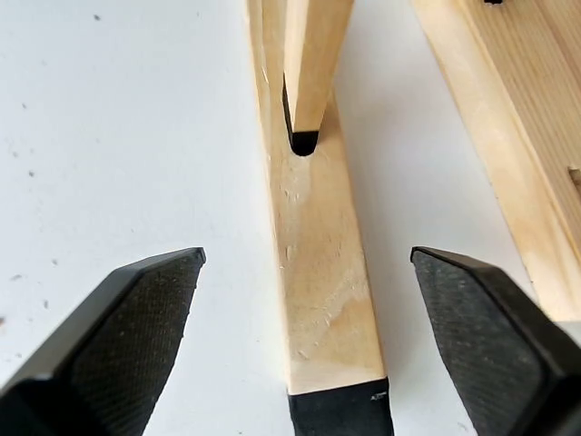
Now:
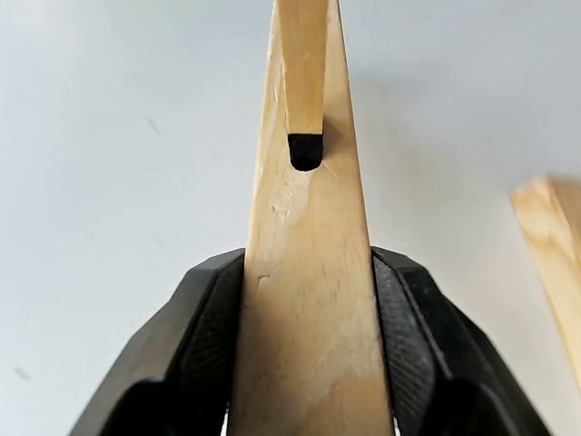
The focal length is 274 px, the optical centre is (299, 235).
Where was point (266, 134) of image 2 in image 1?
moved
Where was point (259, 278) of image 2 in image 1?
moved
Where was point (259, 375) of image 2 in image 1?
moved
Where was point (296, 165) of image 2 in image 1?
moved
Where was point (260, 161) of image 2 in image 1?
moved
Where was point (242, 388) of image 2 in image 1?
moved
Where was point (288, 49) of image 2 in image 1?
moved
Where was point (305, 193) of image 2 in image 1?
moved
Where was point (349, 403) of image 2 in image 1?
moved
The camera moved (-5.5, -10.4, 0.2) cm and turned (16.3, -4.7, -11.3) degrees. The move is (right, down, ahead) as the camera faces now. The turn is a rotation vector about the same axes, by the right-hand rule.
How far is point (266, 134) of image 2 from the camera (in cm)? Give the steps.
In image 1: it moved, so can't triangulate
Depth by eye ≈ 10.4 cm
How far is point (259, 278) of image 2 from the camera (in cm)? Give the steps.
In image 1: it moved, so can't triangulate
Depth by eye ≈ 8.2 cm
